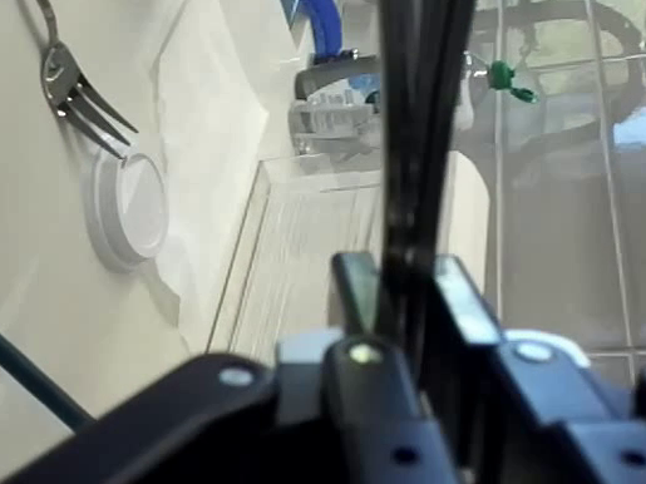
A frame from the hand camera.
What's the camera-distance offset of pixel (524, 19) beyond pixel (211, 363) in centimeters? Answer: 104.6 centimeters
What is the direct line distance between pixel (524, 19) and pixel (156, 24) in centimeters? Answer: 63.5 centimeters
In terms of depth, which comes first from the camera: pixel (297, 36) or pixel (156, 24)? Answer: pixel (156, 24)
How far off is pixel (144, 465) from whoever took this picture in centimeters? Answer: 10.0 centimeters
